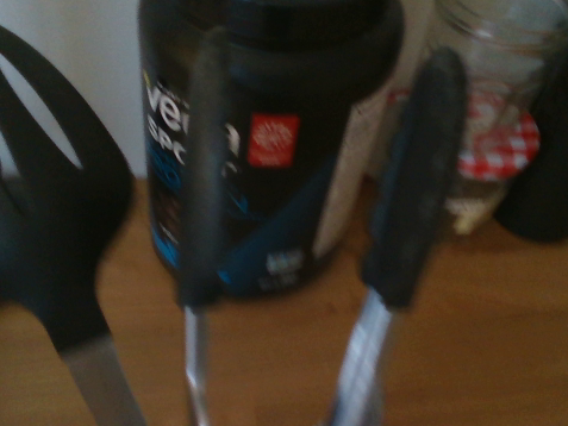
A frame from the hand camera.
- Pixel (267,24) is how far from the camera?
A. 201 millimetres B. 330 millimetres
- B
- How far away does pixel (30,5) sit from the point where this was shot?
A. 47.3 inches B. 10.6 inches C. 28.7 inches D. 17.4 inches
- D
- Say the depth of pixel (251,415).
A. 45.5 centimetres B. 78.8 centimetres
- A
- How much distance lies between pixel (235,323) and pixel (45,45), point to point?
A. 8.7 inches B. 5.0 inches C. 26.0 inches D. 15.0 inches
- A
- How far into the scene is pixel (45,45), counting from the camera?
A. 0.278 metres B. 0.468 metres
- B
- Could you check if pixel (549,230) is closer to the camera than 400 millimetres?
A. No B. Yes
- A
